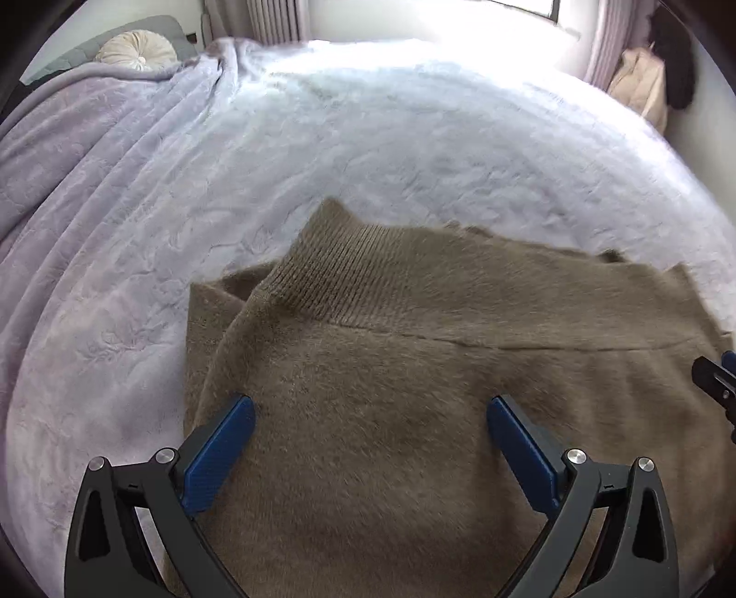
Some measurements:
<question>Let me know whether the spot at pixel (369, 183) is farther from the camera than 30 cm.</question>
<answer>no</answer>
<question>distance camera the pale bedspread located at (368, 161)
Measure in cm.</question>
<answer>21.8 cm</answer>
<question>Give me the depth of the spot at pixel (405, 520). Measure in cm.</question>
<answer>8.4 cm</answer>
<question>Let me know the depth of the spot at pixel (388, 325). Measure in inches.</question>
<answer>5.0 in</answer>
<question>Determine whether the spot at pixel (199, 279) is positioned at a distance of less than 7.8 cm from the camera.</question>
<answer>no</answer>
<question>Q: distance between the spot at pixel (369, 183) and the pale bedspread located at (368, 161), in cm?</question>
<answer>3.5 cm</answer>
